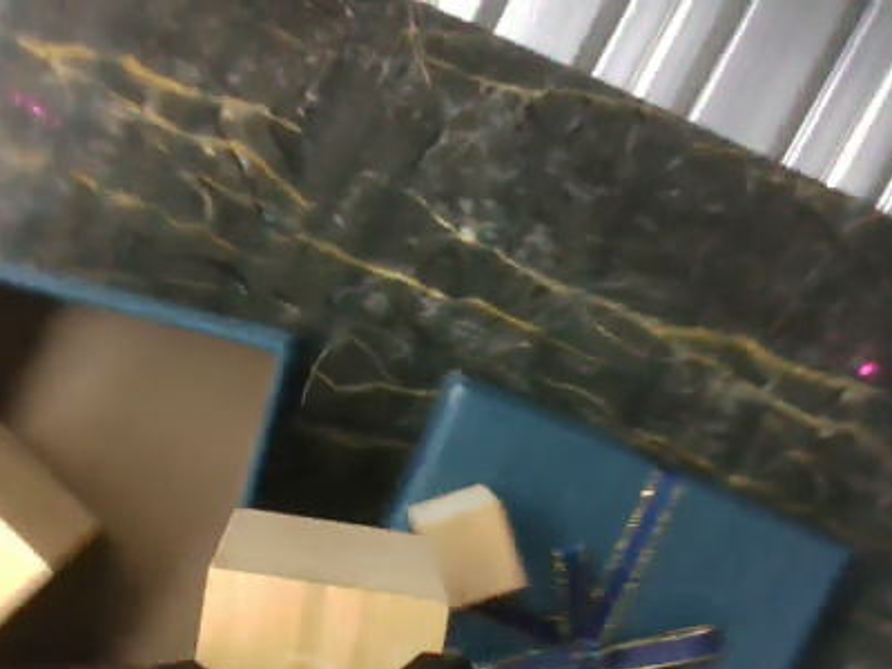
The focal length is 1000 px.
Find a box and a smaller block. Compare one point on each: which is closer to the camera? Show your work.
Box: at (152, 413), depth ≈ 37.1 cm
Smaller block: at (467, 547), depth ≈ 31.0 cm
Comparison: 31.0 < 37.1
Closer: smaller block
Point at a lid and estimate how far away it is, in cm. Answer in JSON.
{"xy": [654, 583], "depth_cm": 33.7}
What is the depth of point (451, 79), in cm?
36.1
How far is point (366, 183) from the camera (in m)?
0.364
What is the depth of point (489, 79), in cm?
36.0
